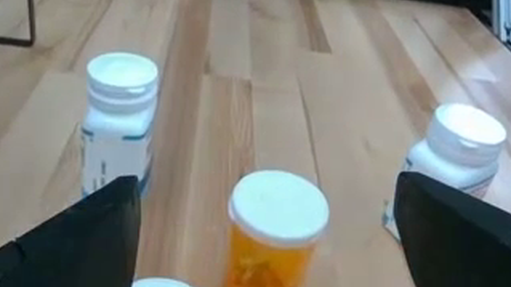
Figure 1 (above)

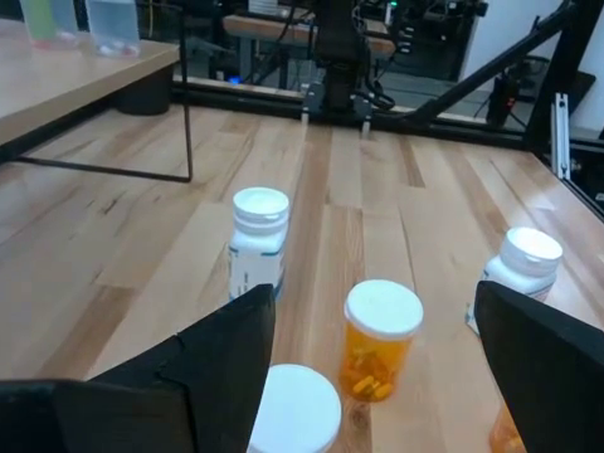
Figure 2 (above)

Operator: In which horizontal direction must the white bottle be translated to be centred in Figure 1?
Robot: left
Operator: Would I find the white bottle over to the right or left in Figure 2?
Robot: right
